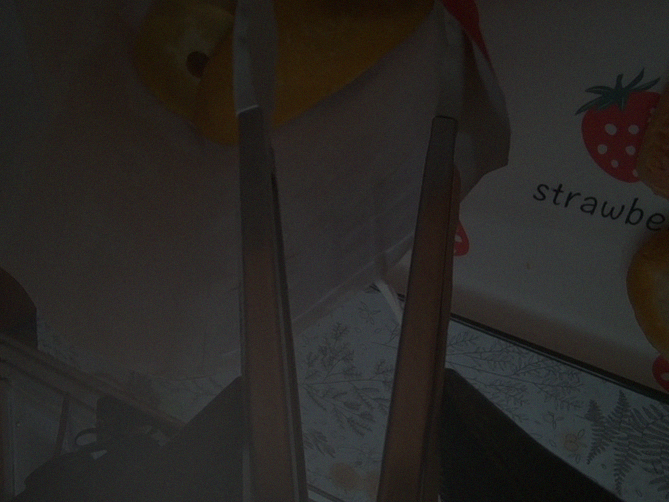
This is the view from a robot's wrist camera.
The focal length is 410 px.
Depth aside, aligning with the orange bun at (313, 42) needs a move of 1.4 cm left and 7.5 cm up.
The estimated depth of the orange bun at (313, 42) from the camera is 20.9 cm.
